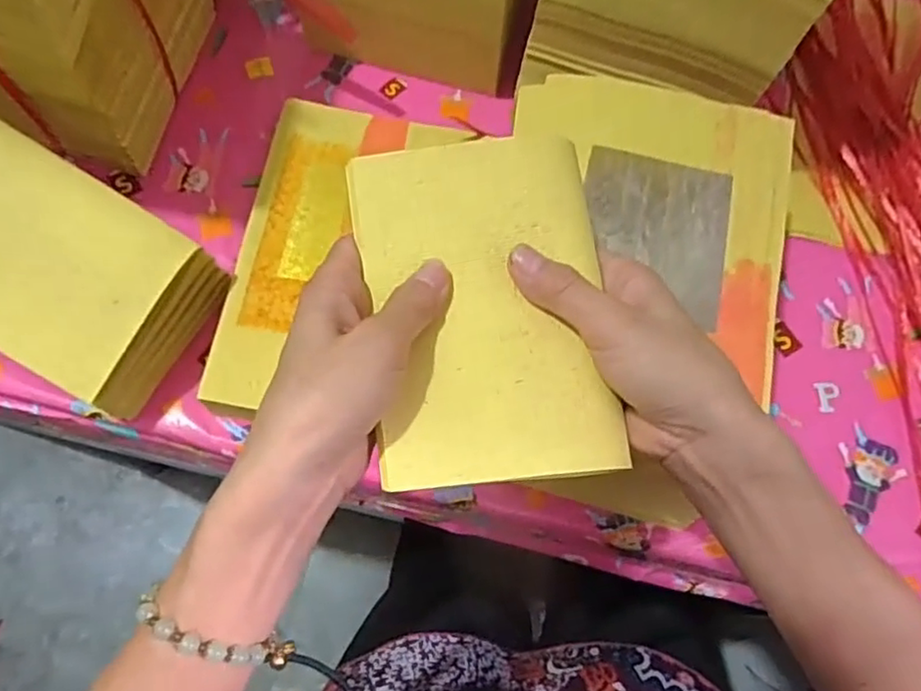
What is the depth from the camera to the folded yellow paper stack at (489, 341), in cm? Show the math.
Edge pixels: (467, 141), (508, 482)
Actual size parallel to the image plane ≈ 15.6 cm
Size in the image = √((508 − 467)² + (482 − 141)²) = 343 px
Focal length ≈ 650 px
Distance from the camera = focal length × actual size / size in the image = 650 × 15.6 / 343 = 29.6 cm
